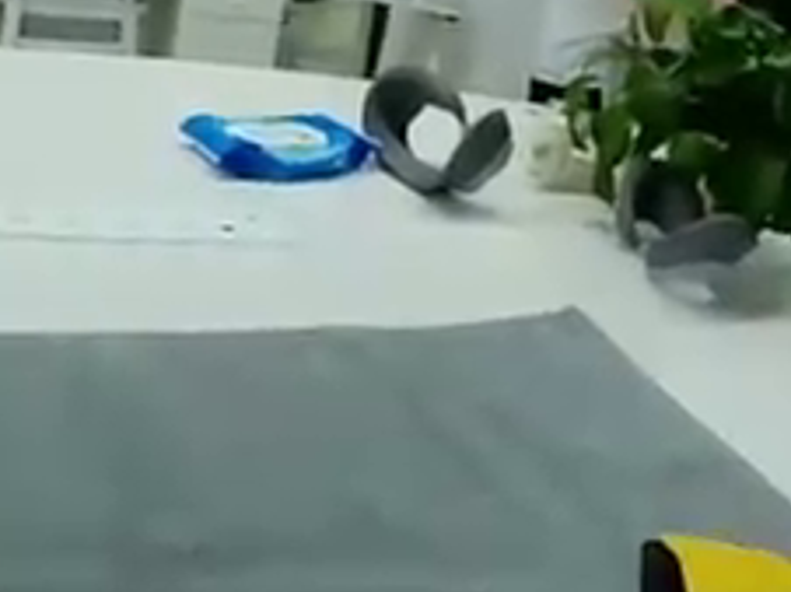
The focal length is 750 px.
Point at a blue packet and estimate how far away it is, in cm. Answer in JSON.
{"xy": [302, 145], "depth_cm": 72.5}
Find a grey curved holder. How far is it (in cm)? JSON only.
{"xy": [404, 92], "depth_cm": 79.4}
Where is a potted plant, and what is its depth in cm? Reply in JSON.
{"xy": [729, 113], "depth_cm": 63.6}
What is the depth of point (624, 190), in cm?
71.0
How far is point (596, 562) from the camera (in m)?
0.291
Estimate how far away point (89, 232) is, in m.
0.515
